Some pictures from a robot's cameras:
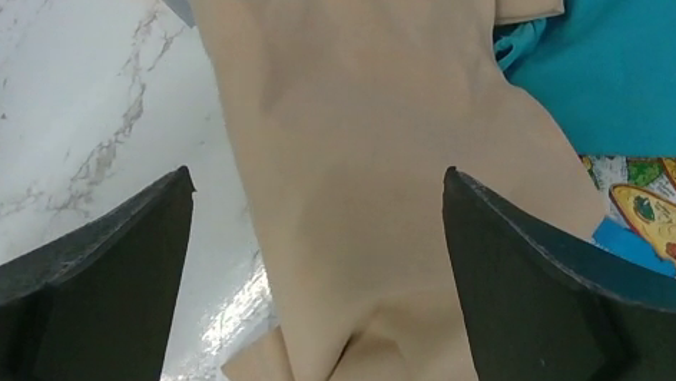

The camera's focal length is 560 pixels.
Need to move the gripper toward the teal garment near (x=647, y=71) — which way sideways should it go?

right

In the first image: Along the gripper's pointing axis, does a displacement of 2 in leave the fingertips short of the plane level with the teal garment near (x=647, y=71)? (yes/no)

yes

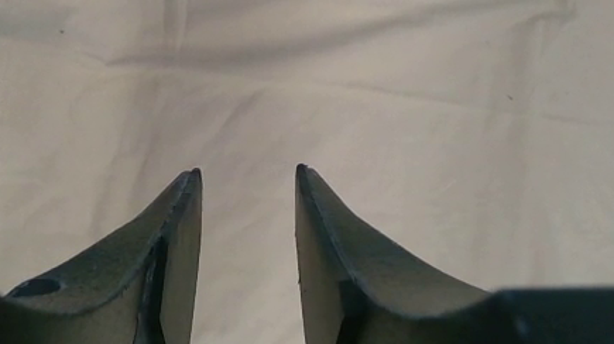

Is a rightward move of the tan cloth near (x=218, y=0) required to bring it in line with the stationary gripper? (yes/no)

yes

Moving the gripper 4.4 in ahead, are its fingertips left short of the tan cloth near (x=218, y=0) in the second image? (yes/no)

yes

